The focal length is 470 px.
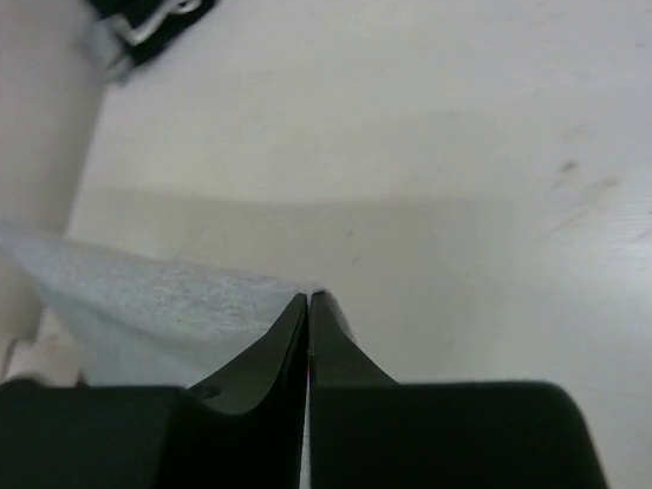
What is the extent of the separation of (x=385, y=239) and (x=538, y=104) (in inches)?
6.77

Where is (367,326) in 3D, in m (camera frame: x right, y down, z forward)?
(0.038, 0.074, 0.420)

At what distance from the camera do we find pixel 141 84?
71.6 cm

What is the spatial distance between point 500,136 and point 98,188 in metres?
0.588

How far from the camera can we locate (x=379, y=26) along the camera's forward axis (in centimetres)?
49.4

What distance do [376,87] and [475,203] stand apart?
0.554 feet

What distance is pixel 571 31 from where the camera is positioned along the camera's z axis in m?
0.385

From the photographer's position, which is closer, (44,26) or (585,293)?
(585,293)

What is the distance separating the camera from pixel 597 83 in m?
0.365

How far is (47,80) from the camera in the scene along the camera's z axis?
772 mm

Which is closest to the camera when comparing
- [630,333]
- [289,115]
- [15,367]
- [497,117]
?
[630,333]

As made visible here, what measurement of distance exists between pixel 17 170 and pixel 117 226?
235 millimetres

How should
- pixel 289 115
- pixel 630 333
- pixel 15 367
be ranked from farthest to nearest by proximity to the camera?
1. pixel 15 367
2. pixel 289 115
3. pixel 630 333

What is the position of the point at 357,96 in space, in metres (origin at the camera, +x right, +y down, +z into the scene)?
(0.033, -0.155, 0.487)

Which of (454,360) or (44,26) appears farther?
(44,26)

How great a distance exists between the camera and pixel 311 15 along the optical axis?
0.553 m

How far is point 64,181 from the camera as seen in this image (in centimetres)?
80.3

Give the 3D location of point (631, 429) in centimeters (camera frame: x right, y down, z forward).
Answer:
(20.1, 12.2, 30.3)

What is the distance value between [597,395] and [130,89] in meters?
0.733

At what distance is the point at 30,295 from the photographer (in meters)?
0.770

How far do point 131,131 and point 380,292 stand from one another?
49.1 centimetres

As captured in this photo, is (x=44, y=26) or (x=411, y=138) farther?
(x=44, y=26)

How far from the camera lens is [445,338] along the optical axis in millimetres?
381
